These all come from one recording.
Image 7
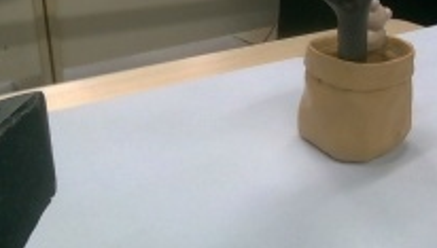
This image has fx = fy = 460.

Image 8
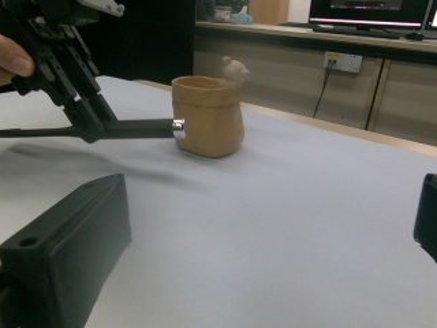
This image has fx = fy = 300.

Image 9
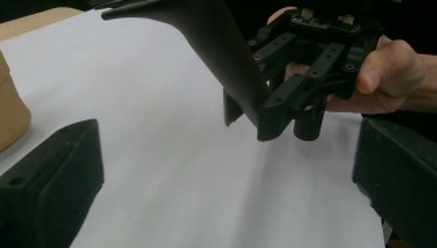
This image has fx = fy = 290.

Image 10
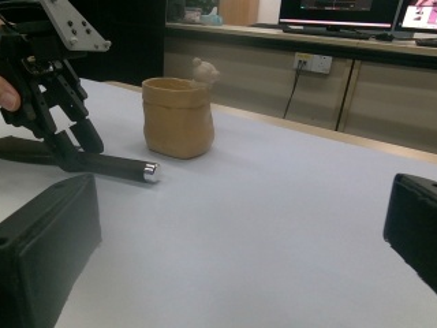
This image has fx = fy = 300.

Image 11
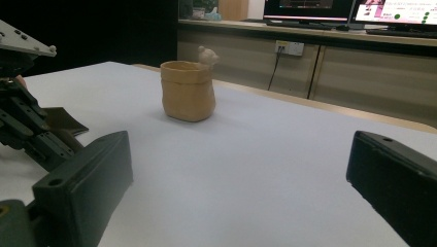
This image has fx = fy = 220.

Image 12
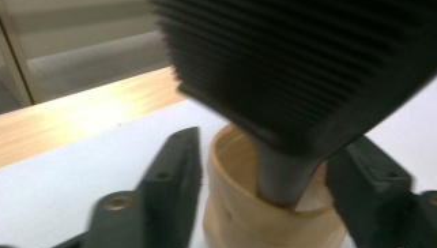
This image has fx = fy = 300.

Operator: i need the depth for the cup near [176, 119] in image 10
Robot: 31.7 cm
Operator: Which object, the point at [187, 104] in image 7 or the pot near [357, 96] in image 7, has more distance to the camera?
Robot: The point at [187, 104] in image 7
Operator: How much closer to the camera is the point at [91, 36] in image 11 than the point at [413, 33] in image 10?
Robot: 39.8 cm
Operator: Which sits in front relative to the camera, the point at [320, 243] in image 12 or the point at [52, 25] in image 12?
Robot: The point at [320, 243] in image 12
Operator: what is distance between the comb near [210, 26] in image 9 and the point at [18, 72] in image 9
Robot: 33.6 cm
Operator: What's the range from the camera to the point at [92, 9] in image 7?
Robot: 147.9 cm
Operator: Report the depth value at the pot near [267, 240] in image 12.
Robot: 11.4 cm
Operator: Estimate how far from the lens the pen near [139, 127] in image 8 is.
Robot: 28.6 cm
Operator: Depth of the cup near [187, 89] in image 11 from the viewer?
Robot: 31.7 cm
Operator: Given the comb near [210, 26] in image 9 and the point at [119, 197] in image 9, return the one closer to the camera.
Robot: The comb near [210, 26] in image 9
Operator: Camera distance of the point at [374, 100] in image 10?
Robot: 135.8 cm
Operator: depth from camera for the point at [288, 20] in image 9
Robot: 21.7 cm
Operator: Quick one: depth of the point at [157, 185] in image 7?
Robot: 30.4 cm
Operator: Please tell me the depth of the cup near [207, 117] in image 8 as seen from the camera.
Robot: 31.9 cm
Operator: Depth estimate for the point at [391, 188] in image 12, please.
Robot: 6.5 cm
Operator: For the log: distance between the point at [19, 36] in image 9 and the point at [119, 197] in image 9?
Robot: 34.0 cm
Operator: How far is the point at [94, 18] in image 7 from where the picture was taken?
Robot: 149.8 cm
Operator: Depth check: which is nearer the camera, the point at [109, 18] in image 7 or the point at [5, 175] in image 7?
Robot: The point at [5, 175] in image 7
